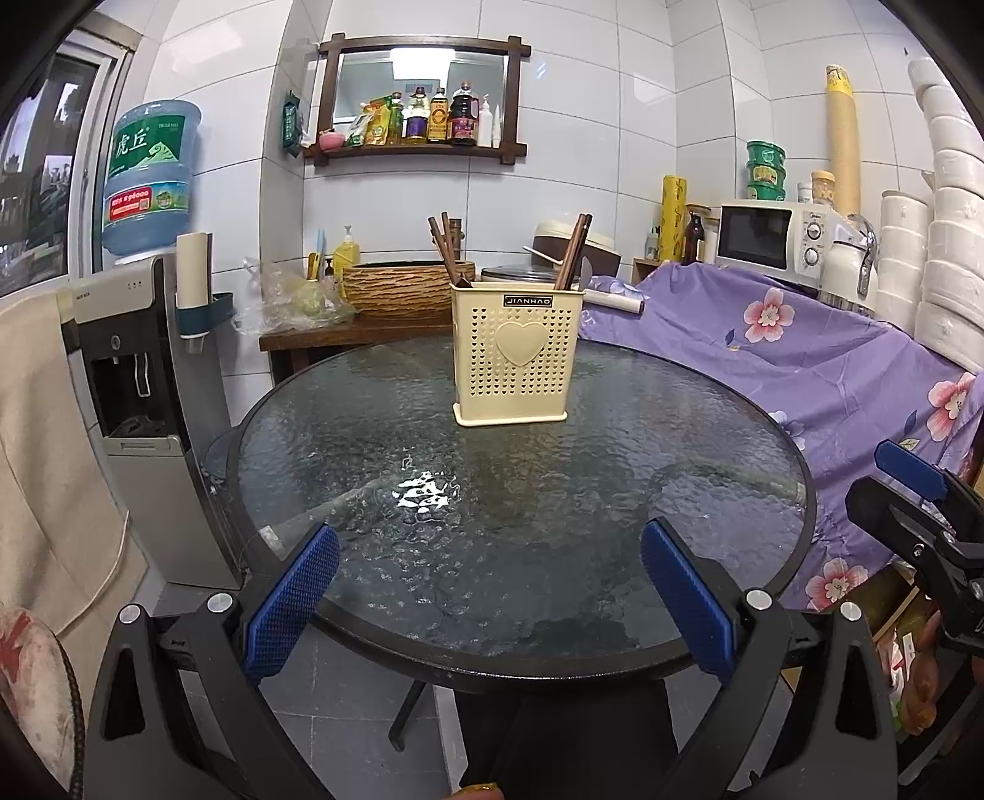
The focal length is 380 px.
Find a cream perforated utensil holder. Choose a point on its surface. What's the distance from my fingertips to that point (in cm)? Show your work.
Where the fingertips would meet: at (490, 512), depth ≈ 13.1 cm
Cream perforated utensil holder: at (513, 357), depth ≈ 40.6 cm
Forward = object depth − fingertip depth = 40.6 − 13.1 = 27.5 cm
Right of the fingertips ≈ 2.5 cm
Down from the fingertips ≈ -9.6 cm
Distance = √(forward² + right² + down²) = √(27.5² + 2.5² + (-9.6)²) = 29.2 cm
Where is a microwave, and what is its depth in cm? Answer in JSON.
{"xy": [775, 237], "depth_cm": 77.7}
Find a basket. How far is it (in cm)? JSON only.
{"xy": [400, 288], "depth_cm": 88.3}
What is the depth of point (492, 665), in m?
0.174
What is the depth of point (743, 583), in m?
0.219
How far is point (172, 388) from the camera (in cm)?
63.1
